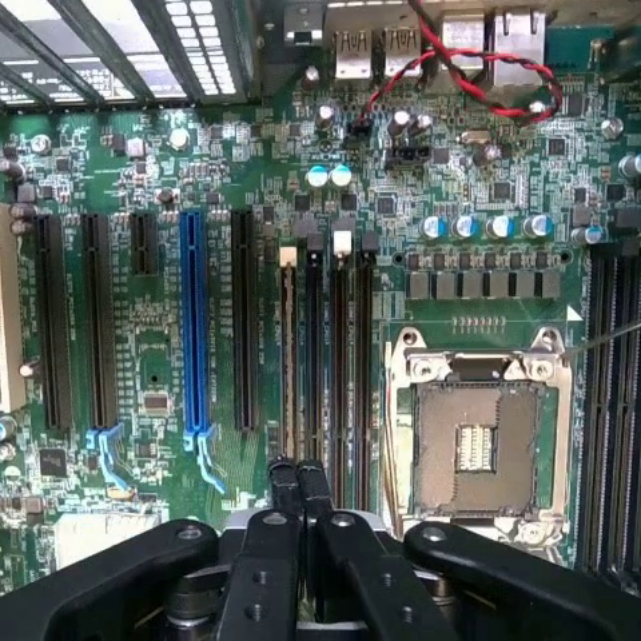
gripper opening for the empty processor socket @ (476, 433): 4.8 centimeters.
